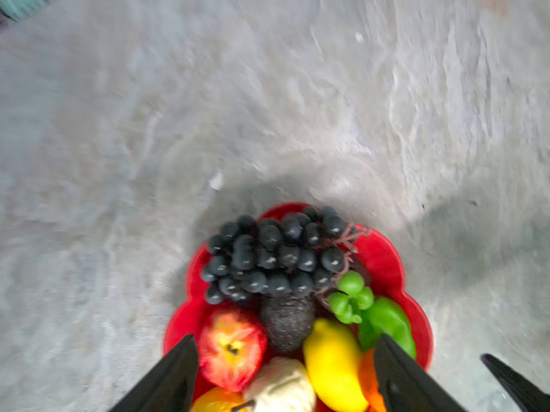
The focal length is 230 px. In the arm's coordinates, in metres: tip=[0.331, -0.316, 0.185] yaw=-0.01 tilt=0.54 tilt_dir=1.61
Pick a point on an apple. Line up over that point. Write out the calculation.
Apple: at (233, 338)
Spot straight below the gripper: (285, 288)
Offset right in the picture ~ -0.047 m
Offset up in the picture ~ -0.044 m
Picture right, in the arm's axes = (cos(yaw), sin(yaw)) = (cos(-0.01), sin(-0.01)) = (1.000, -0.010)
Picture up, in the arm's axes = (-sin(yaw), cos(yaw)) = (0.010, 1.000)
Move = offset right * picture right + offset up * picture up = -0.047 * (1.000, -0.010) + (-0.044) * (0.010, 1.000) = (-0.047, -0.044) m
Target = tip + move = (0.331, -0.316) + (-0.047, -0.044) = (0.284, -0.360) m
Distance to move = sqrt((-0.047)**2 + (-0.044)**2) = 0.064 m
Lined up to begin with (within 0.02 m)? 0.064 >= 0.02, so no
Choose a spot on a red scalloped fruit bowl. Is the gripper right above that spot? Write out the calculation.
Red scalloped fruit bowl: at (377, 253)
Spot straight below the gripper: (285, 288)
Offset right in the picture ~ 0.094 m
Offset up in the picture ~ 0.021 m
Picture right, in the arm's axes = (cos(yaw), sin(yaw)) = (cos(-0.01), sin(-0.01)) = (1.000, -0.010)
Picture up, in the arm's axes = (-sin(yaw), cos(yaw)) = (0.010, 1.000)
Move = offset right * picture right + offset up * picture up = 0.094 * (1.000, -0.010) + 0.021 * (0.010, 1.000) = (0.094, 0.020) m
Target = tip + move = (0.331, -0.316) + (0.094, 0.020) = (0.425, -0.296) m
Distance to move = sqrt(0.094**2 + 0.020**2) = 0.096 m
Lined up (within 0.02 m)? 0.096 >= 0.02, so no
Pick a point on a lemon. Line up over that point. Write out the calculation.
Lemon: at (332, 351)
Spot straight below the gripper: (285, 288)
Offset right in the picture ~ 0.043 m
Offset up in the picture ~ -0.060 m
Picture right, in the arm's axes = (cos(yaw), sin(yaw)) = (cos(-0.01), sin(-0.01)) = (1.000, -0.010)
Picture up, in the arm's axes = (-sin(yaw), cos(yaw)) = (0.010, 1.000)
Move = offset right * picture right + offset up * picture up = 0.043 * (1.000, -0.010) + (-0.060) * (0.010, 1.000) = (0.042, -0.060) m
Target = tip + move = (0.331, -0.316) + (0.042, -0.060) = (0.373, -0.376) m
Distance to move = sqrt(0.042**2 + (-0.060)**2) = 0.073 m
Lined up to begin with (within 0.02 m)? 0.073 >= 0.02, so no
